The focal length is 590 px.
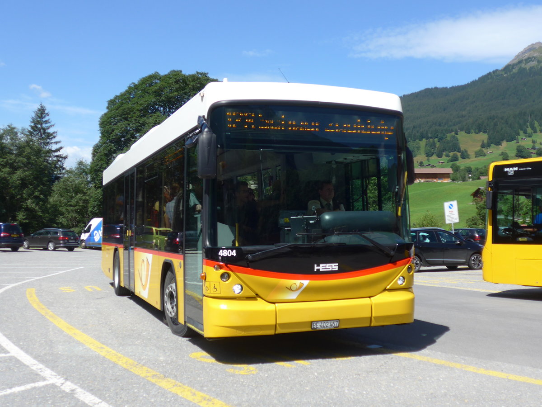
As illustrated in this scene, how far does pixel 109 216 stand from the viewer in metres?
13.8

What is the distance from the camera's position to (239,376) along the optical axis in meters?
5.66

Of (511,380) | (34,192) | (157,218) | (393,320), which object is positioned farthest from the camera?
(34,192)

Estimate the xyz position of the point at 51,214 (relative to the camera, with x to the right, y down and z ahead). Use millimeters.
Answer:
(-21917, 1059, 58656)

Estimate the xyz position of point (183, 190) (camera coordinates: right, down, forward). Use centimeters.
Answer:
(-108, -16, 721)

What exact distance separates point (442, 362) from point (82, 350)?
4.16 m

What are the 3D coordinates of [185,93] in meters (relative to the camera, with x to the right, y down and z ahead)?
(-6.45, -8.33, 44.53)

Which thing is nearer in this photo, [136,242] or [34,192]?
[136,242]

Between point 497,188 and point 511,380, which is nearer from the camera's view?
point 511,380

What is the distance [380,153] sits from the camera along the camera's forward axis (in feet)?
22.2

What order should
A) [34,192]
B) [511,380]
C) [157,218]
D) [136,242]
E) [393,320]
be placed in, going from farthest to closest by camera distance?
[34,192], [136,242], [157,218], [393,320], [511,380]

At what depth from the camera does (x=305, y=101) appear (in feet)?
21.3

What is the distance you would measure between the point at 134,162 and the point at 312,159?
17.0 ft

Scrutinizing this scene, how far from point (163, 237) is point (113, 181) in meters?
5.74

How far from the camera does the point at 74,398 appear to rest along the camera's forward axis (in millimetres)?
4996

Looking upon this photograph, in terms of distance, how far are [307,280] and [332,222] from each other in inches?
27.0

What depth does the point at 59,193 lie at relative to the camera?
65.2 metres

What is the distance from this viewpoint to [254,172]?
6.19 meters

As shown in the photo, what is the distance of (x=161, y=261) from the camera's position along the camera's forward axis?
827 centimetres

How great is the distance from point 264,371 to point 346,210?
1.93m

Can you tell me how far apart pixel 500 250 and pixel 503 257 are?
6.4 inches

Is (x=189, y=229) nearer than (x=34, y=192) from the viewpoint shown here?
Yes

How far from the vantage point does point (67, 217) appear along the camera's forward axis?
5947 centimetres
